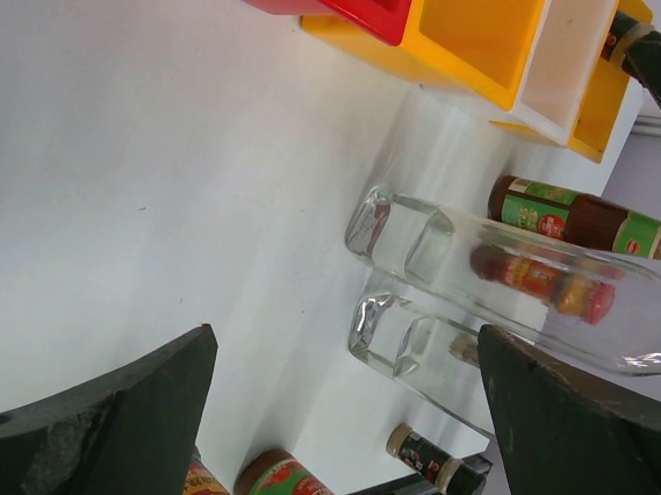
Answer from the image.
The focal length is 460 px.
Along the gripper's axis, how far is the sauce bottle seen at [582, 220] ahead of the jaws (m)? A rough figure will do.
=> 0.24 meters
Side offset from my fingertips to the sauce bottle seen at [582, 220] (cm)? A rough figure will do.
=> 22 centimeters to the right
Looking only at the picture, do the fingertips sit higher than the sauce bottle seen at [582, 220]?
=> no
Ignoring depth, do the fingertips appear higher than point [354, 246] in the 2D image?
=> no
